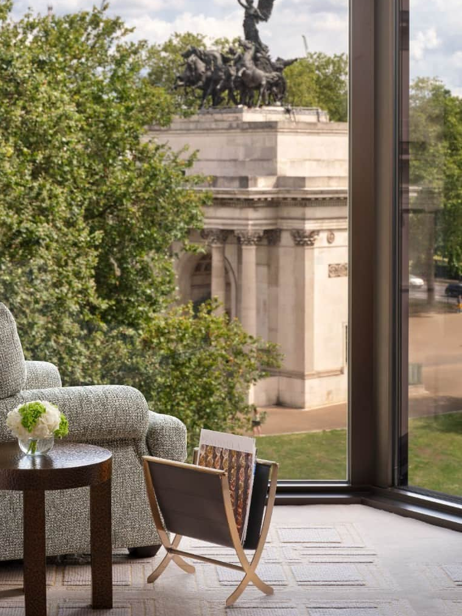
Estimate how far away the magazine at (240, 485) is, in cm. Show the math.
Edges: (254, 438), (240, 541)
Real size ≈ 34.2 cm
Size in the image = √((254 − 240)² + (541 − 438)²) = 104 px
Focal length ≈ 1010 px
Depth = focal length × real size / size in the image = 1010 × 34.2 / 104 = 332.1 cm
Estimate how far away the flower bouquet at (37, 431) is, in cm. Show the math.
Edges: (6, 425), (68, 425)
Real size ≈ 18.5 cm
Size in the image = 68 − 6 = 62 px
Depth = focal length × real size / size in the image = 1010 × 18.5 / 62 = 301.4 cm
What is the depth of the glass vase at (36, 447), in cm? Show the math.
Edges: (18, 444), (54, 443)
Real size ≈ 11.0 cm
Size in the image = √((54 − 18)² + (444 − 443)²) = 36 px
Depth = focal length × real size / size in the image = 1010 × 11.0 / 36 = 308.6 cm
